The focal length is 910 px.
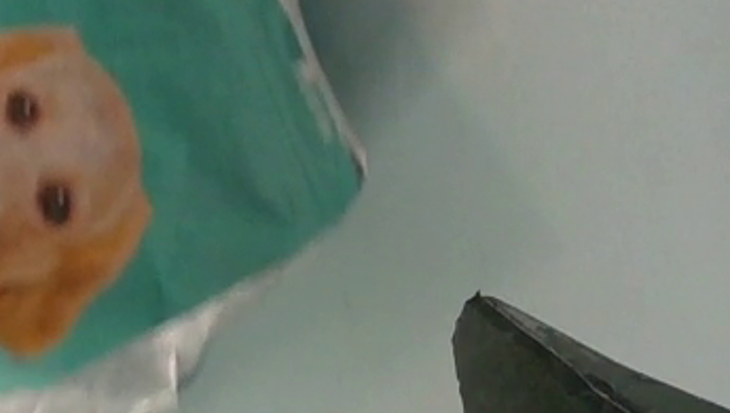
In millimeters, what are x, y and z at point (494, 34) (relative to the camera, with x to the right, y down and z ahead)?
(36, -49, 274)

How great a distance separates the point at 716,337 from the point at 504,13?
10.3cm

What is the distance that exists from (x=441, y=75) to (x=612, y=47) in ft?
0.169

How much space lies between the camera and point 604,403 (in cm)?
10.4

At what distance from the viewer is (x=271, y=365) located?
0.328 metres

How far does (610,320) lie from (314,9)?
0.139 metres

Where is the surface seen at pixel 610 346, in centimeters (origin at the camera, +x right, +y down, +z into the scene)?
(6.3, 3.7, 25.7)

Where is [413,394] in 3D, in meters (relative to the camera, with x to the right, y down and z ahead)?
(0.014, 0.059, 0.293)

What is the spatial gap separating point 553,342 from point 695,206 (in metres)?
0.133

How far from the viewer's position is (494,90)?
275 millimetres

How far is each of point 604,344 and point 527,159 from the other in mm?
54

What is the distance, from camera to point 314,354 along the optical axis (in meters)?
0.317

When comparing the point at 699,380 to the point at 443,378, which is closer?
the point at 699,380

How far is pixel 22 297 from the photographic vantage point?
0.279m

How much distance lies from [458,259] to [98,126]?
0.119 meters

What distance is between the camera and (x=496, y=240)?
276mm

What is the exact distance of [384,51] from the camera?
0.973ft

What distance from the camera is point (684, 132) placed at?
0.245 metres

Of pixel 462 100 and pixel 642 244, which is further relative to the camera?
pixel 462 100

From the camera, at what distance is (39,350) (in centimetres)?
27.8

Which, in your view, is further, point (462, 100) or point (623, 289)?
point (462, 100)
